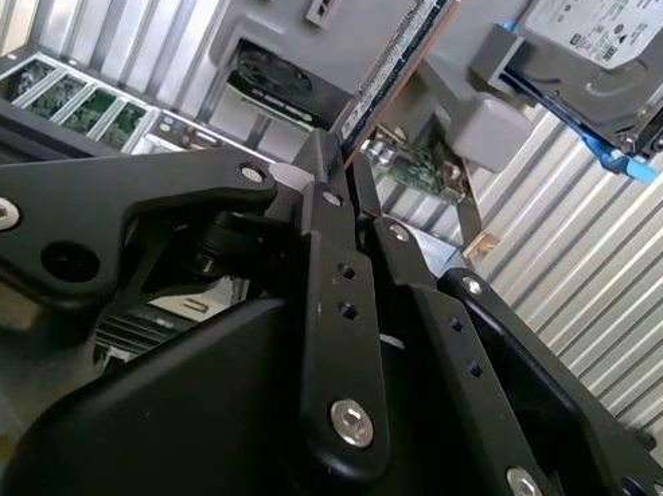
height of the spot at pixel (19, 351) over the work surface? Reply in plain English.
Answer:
Its height is 12.0 inches.
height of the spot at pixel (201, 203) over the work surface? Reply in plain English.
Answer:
Its height is 10.7 inches.
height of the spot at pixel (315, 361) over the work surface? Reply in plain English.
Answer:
Its height is 12.0 inches.
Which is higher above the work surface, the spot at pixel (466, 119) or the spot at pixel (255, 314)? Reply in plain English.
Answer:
It's the spot at pixel (255, 314).
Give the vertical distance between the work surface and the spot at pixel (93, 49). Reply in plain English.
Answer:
It's 0.0 inches up.
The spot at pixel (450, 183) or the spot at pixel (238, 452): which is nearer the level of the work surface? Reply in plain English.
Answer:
The spot at pixel (450, 183) is lower.
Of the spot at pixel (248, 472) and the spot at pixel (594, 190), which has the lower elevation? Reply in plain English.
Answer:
The spot at pixel (594, 190) is lower.
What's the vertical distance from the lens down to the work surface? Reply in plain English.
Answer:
The camera is at 13.9 inches.
